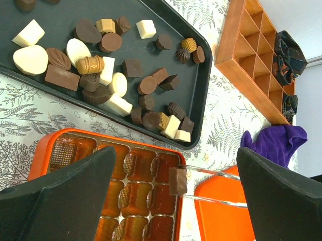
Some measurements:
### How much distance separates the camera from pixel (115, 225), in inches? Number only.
10.0

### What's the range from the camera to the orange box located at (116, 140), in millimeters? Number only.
256

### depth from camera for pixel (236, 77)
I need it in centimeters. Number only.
50.5

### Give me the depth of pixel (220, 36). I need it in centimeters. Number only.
52.5

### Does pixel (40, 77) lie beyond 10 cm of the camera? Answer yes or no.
Yes

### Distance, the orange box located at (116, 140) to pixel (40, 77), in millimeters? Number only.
114

